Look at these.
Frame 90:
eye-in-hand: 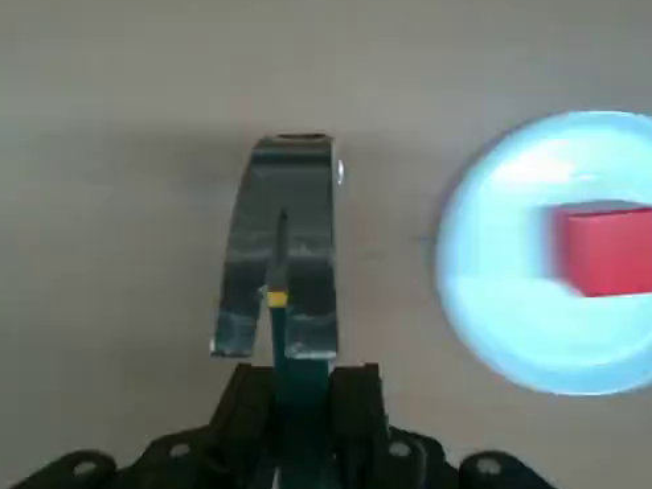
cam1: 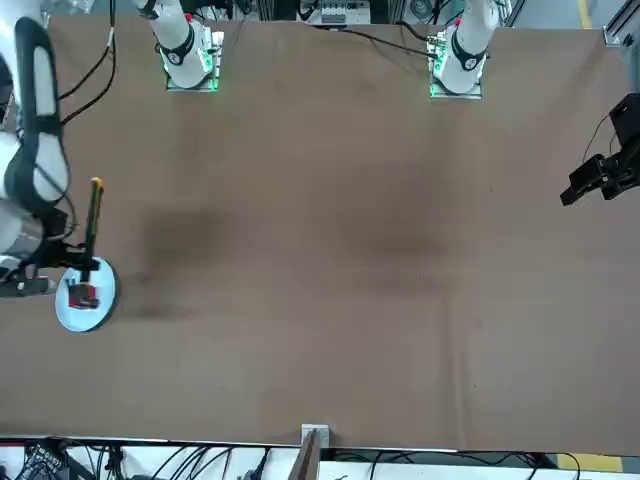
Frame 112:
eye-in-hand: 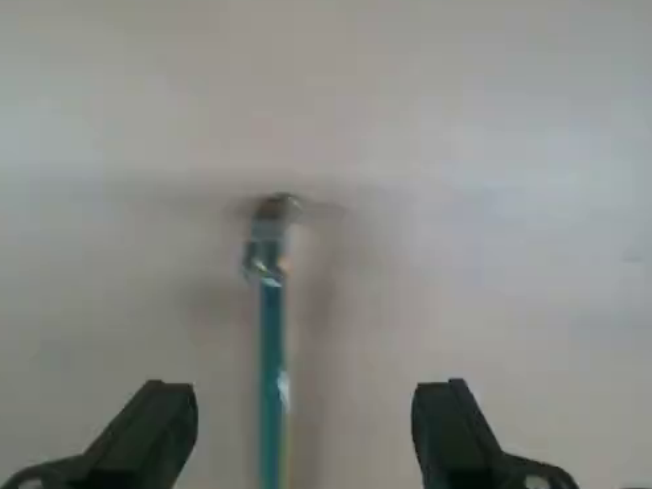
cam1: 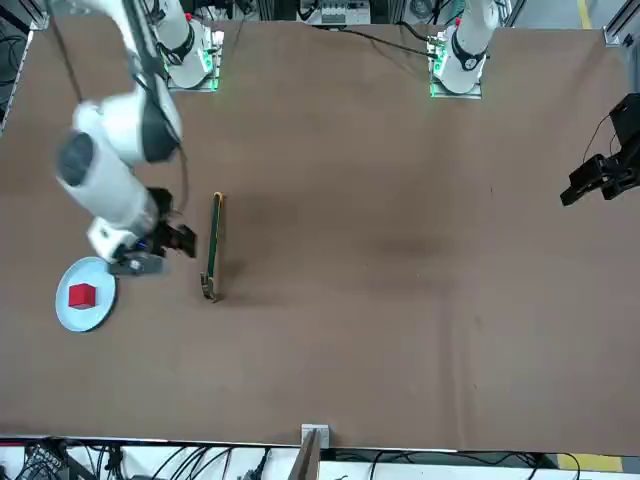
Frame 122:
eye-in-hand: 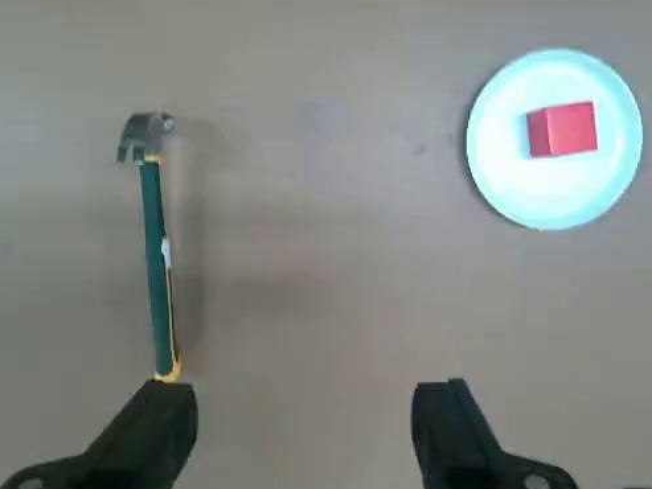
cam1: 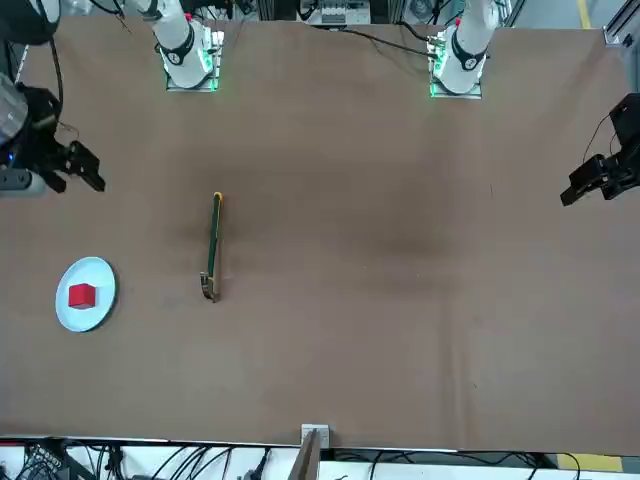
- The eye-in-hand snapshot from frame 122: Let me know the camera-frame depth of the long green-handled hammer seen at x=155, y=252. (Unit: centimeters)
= 50.5
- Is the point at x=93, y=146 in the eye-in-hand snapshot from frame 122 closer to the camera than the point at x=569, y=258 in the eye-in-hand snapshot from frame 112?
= No.
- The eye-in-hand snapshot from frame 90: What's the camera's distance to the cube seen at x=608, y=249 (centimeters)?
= 28.3
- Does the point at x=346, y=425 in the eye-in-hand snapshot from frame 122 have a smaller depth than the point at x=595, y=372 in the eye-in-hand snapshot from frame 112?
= No.
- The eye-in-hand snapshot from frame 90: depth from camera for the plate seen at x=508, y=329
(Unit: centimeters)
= 34.0
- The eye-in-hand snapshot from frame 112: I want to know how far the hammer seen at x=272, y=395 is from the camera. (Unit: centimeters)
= 40.3
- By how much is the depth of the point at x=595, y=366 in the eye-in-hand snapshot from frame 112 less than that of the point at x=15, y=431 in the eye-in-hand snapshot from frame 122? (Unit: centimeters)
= 19.5
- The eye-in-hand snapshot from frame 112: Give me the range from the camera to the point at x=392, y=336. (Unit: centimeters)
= 40.4
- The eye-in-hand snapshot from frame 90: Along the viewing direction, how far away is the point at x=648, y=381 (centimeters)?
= 33.0
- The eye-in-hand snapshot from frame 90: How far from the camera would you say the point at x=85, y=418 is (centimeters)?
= 38.4
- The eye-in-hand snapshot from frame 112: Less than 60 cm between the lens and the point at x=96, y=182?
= Yes.
